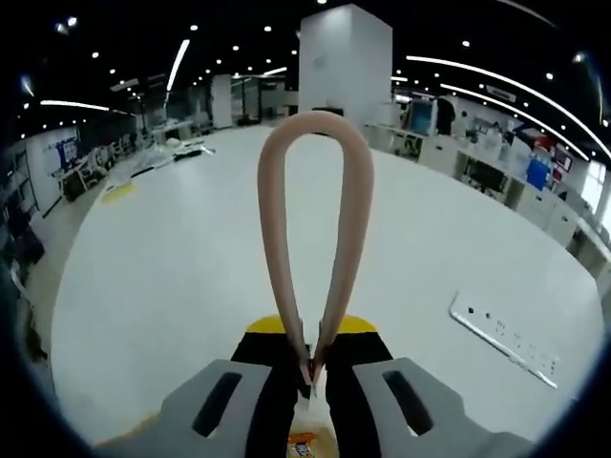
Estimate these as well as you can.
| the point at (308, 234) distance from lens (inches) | 12.6 |
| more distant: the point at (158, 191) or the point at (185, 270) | point at (158, 191) |
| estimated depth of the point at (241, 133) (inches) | 47.7 |
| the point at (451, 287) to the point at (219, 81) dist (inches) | 265.3 |
